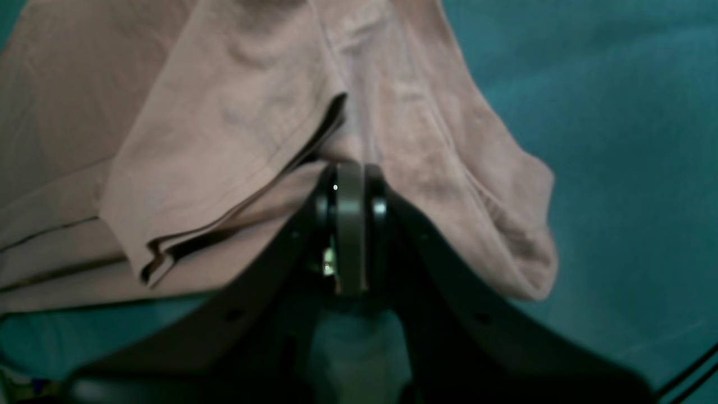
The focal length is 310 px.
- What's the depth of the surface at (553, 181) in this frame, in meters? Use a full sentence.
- The z-distance from the camera to the surface at (553, 181) is 0.117 m.
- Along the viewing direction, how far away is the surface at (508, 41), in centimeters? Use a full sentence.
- From the lens, the surface at (508, 41) is about 11.9 cm away.
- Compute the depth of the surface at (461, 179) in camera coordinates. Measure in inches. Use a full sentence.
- The camera sees the surface at (461, 179) at a depth of 4.4 in.
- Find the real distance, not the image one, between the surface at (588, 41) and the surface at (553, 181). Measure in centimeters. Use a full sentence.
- The straight-line distance between the surface at (588, 41) and the surface at (553, 181) is 5.1 cm.
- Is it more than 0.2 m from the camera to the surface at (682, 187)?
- no
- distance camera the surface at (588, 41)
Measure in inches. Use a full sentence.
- Seen from the camera, the surface at (588, 41) lies at a depth of 4.3 in.
